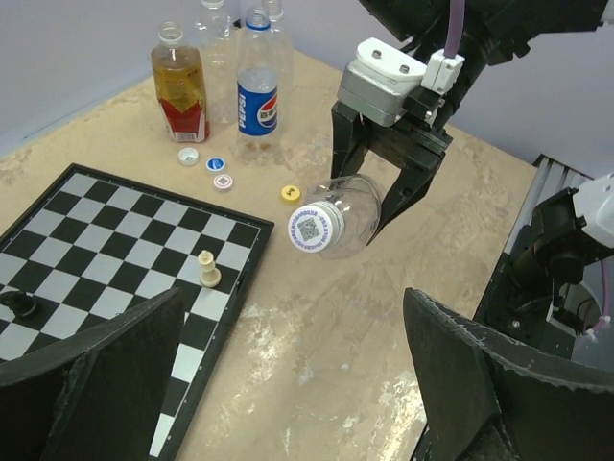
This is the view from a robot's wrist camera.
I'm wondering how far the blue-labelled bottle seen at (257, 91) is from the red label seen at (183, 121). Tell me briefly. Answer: It comes to 15.6 centimetres.
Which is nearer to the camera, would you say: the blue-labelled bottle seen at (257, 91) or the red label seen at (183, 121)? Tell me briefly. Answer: the blue-labelled bottle
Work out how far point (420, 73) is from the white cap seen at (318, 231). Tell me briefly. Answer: I get 11.1 centimetres.
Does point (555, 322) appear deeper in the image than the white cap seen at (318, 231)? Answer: Yes
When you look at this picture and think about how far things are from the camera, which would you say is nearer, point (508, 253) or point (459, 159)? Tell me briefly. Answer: Should be point (508, 253).
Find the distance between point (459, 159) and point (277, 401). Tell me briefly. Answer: Roughly 51.6 centimetres in a straight line.
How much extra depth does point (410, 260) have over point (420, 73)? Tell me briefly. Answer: Point (410, 260) is farther by 32.0 centimetres.
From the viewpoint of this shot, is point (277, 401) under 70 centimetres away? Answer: Yes
